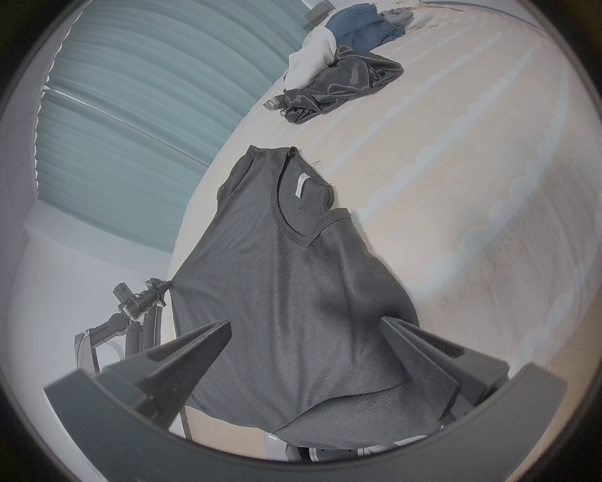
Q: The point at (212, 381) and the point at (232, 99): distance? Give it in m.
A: 1.668 metres
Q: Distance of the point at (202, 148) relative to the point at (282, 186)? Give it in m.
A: 1.576 metres
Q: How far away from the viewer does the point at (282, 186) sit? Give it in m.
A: 0.226 metres
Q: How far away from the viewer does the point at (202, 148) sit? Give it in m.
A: 1.258 metres
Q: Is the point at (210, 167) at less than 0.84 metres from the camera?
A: no
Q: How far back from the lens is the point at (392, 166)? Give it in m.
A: 0.130 metres
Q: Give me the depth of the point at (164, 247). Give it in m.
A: 2.059 metres
